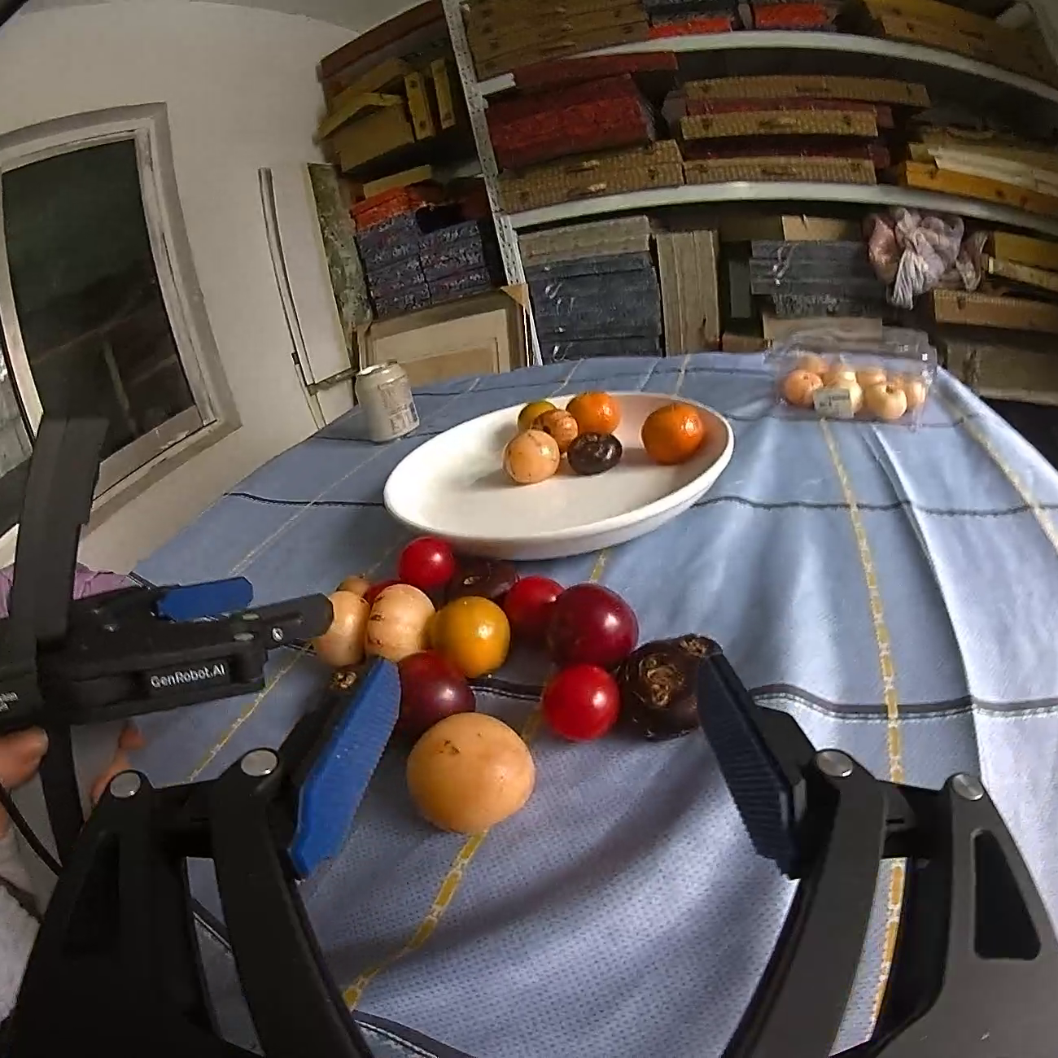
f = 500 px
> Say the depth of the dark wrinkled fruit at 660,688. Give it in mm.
182 millimetres
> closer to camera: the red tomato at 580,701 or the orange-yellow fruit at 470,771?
the orange-yellow fruit
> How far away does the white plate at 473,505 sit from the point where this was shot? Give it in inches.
14.6 inches
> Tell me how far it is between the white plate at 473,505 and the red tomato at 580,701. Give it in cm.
21.8 centimetres
